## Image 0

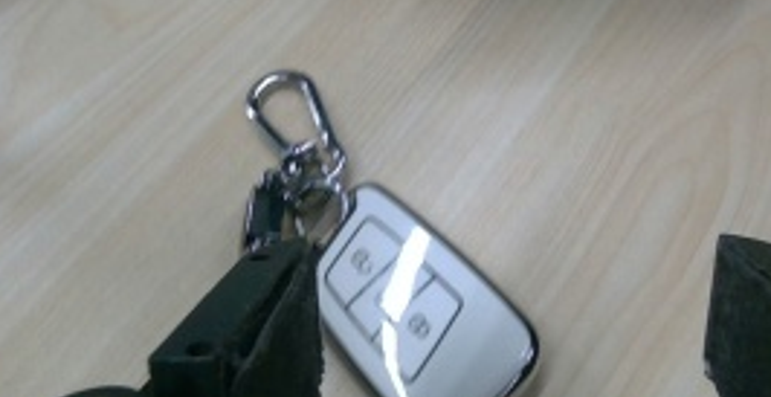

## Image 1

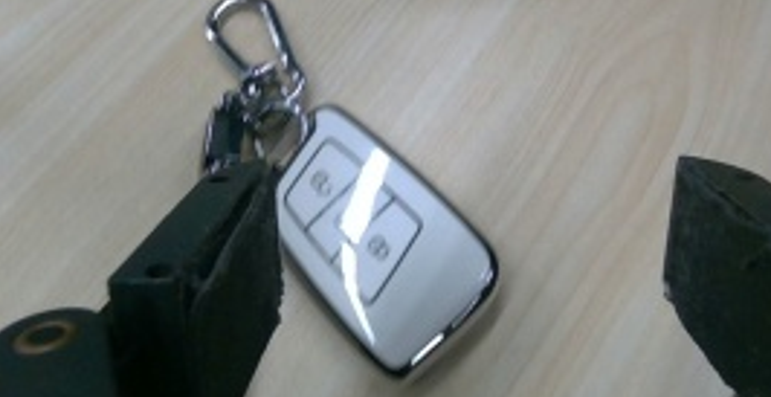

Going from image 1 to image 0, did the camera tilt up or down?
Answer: up
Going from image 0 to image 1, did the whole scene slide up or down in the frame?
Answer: up
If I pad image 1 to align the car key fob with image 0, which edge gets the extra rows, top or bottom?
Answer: top
